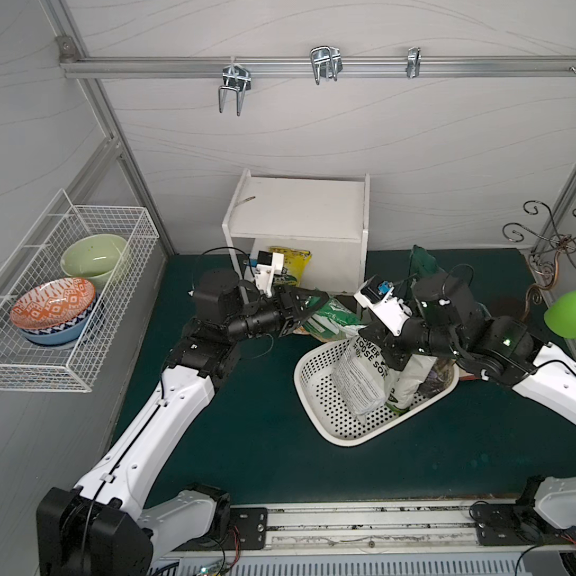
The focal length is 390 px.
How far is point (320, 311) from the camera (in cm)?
68.1
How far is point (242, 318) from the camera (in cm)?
61.6
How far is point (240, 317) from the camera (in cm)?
61.5
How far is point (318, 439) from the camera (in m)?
0.789
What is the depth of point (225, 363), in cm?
55.3
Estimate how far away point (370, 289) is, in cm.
56.8
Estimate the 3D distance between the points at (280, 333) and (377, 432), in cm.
30.7
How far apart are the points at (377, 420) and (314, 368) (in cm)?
19.1
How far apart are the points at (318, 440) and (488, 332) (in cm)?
44.4
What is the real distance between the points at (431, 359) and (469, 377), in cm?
7.7
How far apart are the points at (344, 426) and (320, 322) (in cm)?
28.3
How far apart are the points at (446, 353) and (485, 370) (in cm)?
6.9
